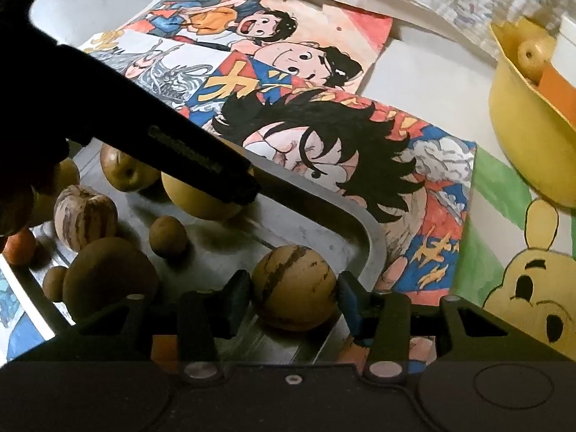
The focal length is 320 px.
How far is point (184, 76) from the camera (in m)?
0.30
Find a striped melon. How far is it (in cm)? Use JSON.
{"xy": [294, 292], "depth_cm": 12.5}
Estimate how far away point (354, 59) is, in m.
0.33
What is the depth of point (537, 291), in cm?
19.0
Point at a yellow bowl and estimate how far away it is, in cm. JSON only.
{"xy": [543, 148], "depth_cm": 18.9}
